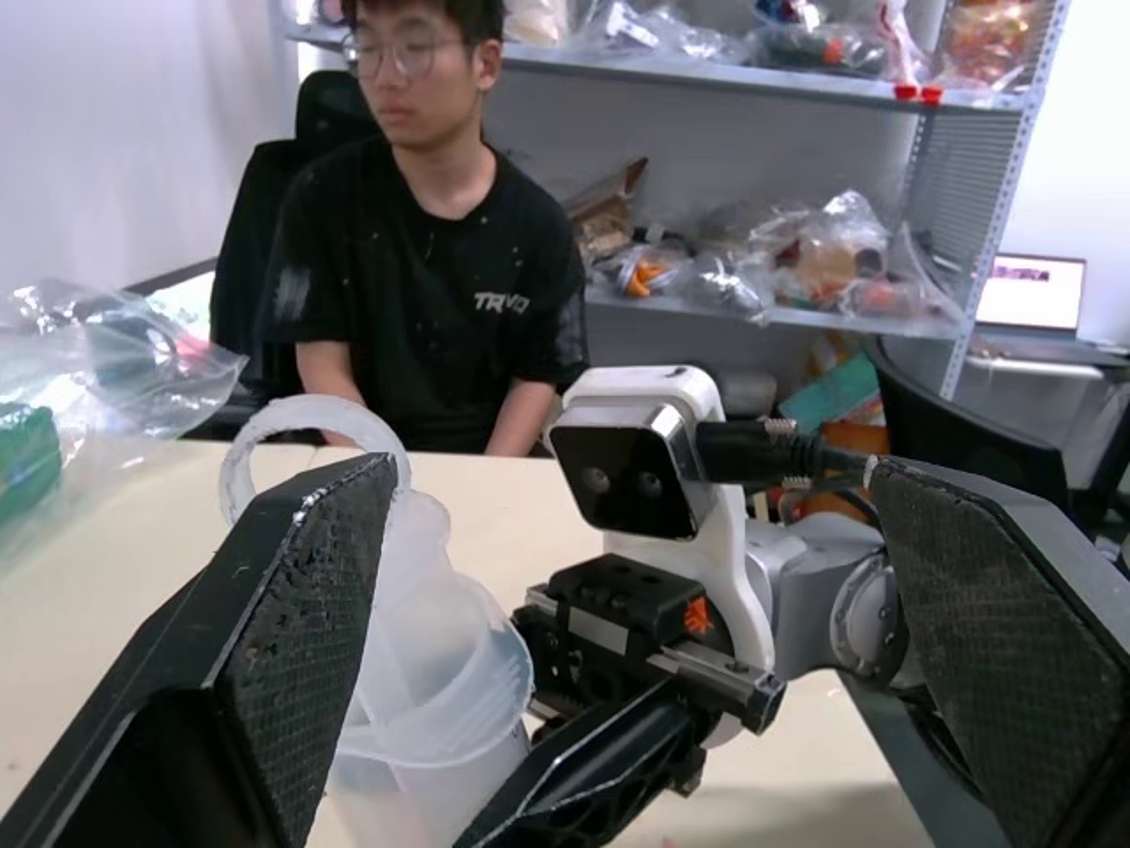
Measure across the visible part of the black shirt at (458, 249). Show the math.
Actual span ≈ 35.8 cm
Edges: (357, 380), (520, 171)
Span in the image = √((520 − 357)² + (380 − 171)²) = 265 px
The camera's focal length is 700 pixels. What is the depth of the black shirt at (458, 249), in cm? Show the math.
Depth = focal length × actual span / span in the image = 700 × 35.8 / 265 = 94.6 cm
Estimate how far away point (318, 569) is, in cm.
7.5
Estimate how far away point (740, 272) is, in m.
1.482
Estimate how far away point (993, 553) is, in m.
0.074
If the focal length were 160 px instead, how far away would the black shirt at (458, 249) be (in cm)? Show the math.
Depth = focal length × actual span / span in the image = 160 × 35.8 / 265 = 21.6 cm
